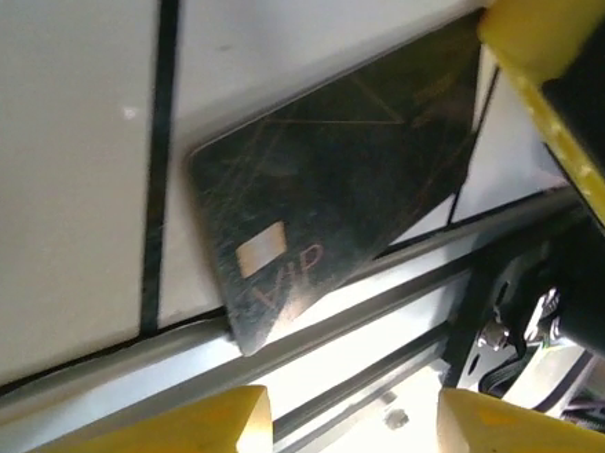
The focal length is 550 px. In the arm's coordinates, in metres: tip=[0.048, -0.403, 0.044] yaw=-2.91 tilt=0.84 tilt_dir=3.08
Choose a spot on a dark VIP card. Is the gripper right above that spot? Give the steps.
Dark VIP card: at (306, 192)
Going straight down, the gripper lands at: (233, 311)
Offset right in the picture: about 0.022 m
Offset up in the picture: about 0.018 m
Picture right, in the arm's axes = (cos(yaw), sin(yaw)) = (cos(-2.91), sin(-2.91)) = (-0.973, -0.230)
Picture up, in the arm's axes = (-sin(yaw), cos(yaw)) = (0.230, -0.973)
Move = offset right * picture right + offset up * picture up = 0.022 * (-0.973, -0.230) + 0.018 * (0.230, -0.973) = (-0.017, -0.023) m
Target = tip + move = (0.048, -0.403) + (-0.017, -0.023) = (0.031, -0.426) m
Distance to move = sqrt((-0.017)^2 + (-0.023)^2) = 0.029 m
Lined up (within 0.02 m)? 0.029 >= 0.02, so no
